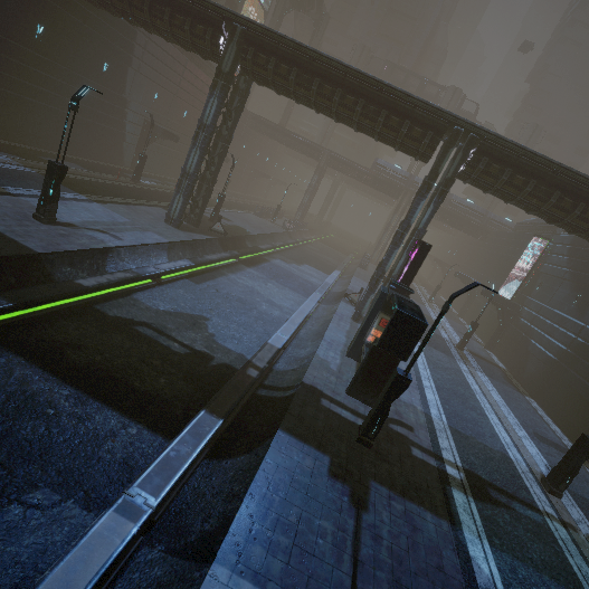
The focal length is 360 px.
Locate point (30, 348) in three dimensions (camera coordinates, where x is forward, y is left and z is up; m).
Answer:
(10.05, 7.12, -1.46)

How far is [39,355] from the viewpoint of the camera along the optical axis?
9922 millimetres

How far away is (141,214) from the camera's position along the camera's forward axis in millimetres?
23062

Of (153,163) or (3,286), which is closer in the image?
(3,286)

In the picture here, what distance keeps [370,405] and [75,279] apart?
11.3m

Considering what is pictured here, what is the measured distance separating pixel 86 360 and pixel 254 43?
60.3 ft

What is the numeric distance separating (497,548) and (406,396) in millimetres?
6552

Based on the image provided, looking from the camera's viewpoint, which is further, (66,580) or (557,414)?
(557,414)

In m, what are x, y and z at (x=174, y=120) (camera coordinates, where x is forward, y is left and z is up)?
(39.64, 12.80, 18.81)

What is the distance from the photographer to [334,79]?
19.0 m

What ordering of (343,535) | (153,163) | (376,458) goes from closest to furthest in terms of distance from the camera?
(343,535), (376,458), (153,163)

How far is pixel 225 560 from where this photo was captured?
588 cm

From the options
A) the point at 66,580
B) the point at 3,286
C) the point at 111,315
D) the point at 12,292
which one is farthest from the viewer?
the point at 111,315

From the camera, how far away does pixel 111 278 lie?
555 inches

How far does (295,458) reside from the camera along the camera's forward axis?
873cm

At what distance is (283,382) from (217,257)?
12.0 metres

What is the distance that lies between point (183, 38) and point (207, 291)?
14.8m

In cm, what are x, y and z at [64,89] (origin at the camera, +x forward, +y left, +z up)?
(2681, 1646, 1468)

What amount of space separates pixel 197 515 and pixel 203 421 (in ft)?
7.39

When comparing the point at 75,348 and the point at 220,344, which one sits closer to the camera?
the point at 75,348

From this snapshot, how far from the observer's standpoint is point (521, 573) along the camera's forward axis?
831 cm

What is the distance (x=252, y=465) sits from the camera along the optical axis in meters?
8.46

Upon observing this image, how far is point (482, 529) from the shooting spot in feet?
30.2
